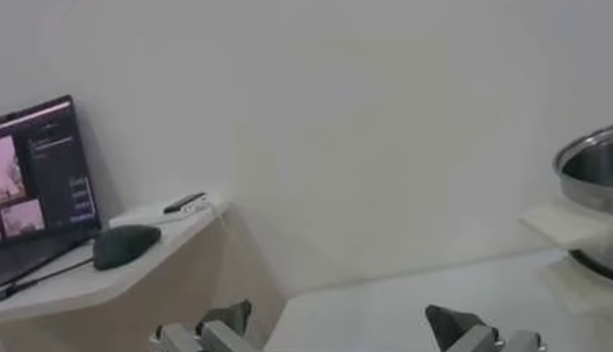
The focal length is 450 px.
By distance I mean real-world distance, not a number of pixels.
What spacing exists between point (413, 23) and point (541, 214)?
41.0 cm

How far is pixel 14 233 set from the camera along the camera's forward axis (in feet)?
2.845

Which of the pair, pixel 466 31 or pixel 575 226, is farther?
pixel 466 31

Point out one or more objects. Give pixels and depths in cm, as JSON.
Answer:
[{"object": "laptop", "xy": [8, 176], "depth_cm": 86.5}]

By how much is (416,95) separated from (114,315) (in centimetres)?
73.5

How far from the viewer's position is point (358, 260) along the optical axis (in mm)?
775

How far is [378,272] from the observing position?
30.28 inches

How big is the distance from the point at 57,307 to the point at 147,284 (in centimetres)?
39.1

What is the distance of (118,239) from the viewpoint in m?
0.571

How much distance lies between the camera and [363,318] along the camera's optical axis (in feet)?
2.172

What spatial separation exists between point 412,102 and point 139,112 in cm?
47.8

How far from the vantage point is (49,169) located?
842 mm

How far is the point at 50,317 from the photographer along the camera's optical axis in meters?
0.960

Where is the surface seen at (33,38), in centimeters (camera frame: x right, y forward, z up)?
(-49.5, 83.7, 24.7)

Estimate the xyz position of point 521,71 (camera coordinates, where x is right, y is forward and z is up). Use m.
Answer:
(0.318, 0.658, 0.154)

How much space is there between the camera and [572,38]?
2.075 feet

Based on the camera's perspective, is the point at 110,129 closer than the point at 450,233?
No

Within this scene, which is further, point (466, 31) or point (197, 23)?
point (197, 23)
